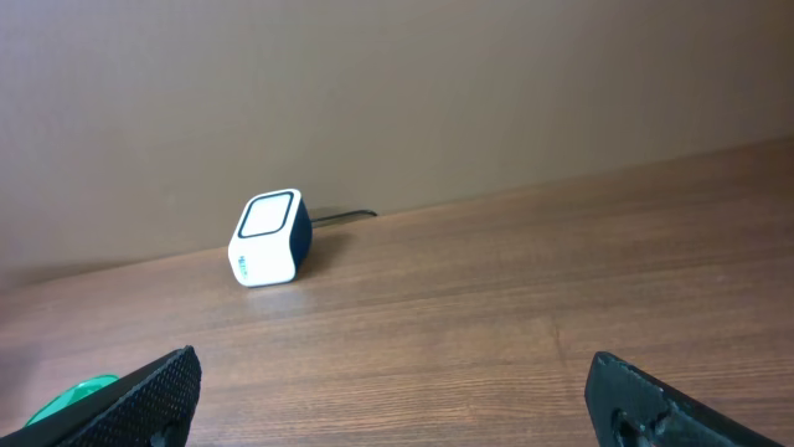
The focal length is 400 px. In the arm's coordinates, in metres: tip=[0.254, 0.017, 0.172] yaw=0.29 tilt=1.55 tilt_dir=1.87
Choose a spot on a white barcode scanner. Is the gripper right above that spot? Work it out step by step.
White barcode scanner: pixel (271, 240)
Spot straight below the gripper: below the image
Offset right in the image ≈ -0.194 m
Offset up in the image ≈ 0.379 m
Image right, in the arm's axes = (cos(yaw), sin(yaw)) = (cos(0.29), sin(0.29)) = (0.958, 0.286)
Image up, in the arm's axes = (-sin(yaw), cos(yaw)) = (-0.286, 0.958)
Move = offset right × image right + offset up × image up = -0.194 × (0.958, 0.286) + 0.379 × (-0.286, 0.958) = (-0.294, 0.308) m
Target = tip + move = (0.254, 0.017) + (-0.294, 0.308) = (-0.040, 0.325) m
Length of the move = √((-0.294)² + 0.308²) = 0.426 m
Lined up (within 0.02 m)? 0.426 ≥ 0.02, so no
